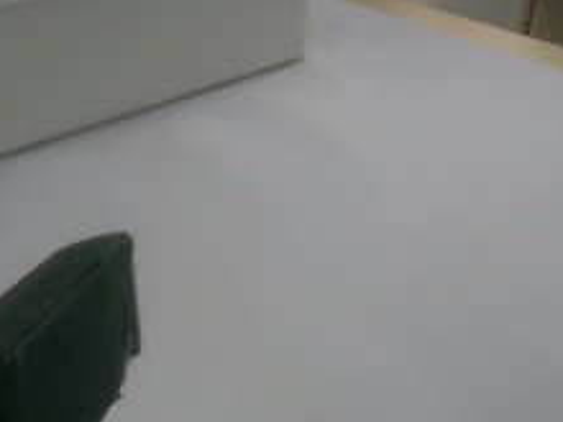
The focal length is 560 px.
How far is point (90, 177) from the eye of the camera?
34.8cm

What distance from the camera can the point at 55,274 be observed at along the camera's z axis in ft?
0.25

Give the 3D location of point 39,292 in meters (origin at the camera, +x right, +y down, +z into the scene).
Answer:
(-0.031, 0.011, 0.073)

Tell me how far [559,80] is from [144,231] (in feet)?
1.07

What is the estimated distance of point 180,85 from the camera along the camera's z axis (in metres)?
0.42

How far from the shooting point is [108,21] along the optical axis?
1.193 feet

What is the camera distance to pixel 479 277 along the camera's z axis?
0.842 feet

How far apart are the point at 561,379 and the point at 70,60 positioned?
1.084ft

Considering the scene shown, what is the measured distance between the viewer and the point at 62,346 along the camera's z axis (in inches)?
2.76

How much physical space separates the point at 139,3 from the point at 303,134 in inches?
5.33

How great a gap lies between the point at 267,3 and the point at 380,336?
0.28 meters

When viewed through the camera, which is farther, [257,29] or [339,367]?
[257,29]

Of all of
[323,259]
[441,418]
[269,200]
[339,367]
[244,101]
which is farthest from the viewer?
[244,101]

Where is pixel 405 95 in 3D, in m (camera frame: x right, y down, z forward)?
(0.092, -0.085, 0.409)

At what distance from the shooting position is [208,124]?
1.295 ft

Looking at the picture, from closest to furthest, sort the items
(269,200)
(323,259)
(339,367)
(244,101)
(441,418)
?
(441,418) → (339,367) → (323,259) → (269,200) → (244,101)

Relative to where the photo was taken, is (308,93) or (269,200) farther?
(308,93)

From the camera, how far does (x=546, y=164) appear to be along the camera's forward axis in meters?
0.33

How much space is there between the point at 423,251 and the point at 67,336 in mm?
225

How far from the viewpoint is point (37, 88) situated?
36.1 cm

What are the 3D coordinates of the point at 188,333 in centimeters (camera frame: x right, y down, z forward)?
(-4.0, 5.3, 24.4)

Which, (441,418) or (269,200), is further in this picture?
(269,200)

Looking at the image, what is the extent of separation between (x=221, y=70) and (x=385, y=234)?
212mm
